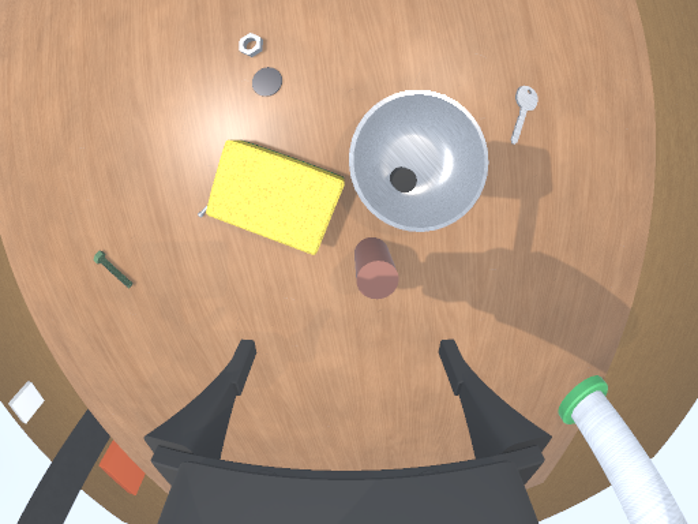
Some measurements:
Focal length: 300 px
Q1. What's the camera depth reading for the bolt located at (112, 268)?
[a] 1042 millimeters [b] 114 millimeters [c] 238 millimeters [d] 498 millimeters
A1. c

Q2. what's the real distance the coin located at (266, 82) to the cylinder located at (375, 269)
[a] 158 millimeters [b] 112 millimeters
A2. a

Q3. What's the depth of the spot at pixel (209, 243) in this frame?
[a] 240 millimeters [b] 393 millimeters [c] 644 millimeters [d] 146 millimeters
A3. a

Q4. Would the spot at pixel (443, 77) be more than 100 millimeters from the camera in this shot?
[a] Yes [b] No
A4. a

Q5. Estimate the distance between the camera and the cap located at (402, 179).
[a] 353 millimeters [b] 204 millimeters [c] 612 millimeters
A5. b

